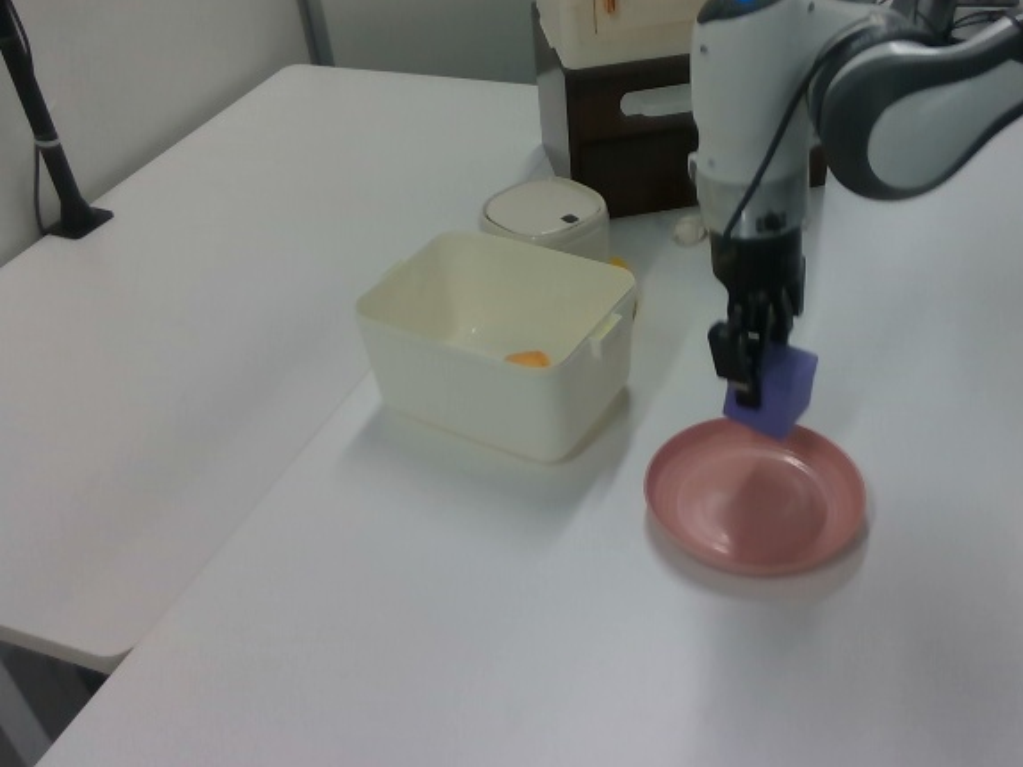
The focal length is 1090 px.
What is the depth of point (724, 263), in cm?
88.1
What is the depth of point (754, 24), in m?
0.76
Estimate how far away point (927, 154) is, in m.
0.71
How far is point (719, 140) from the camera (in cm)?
81.3
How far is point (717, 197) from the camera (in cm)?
84.0
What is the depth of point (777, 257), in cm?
86.6
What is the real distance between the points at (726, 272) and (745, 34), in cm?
20.2
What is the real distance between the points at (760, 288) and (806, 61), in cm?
18.5
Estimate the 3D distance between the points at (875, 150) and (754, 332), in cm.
24.0
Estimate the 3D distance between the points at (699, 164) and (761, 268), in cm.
9.8
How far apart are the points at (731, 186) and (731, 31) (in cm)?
11.9
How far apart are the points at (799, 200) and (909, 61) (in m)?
0.15
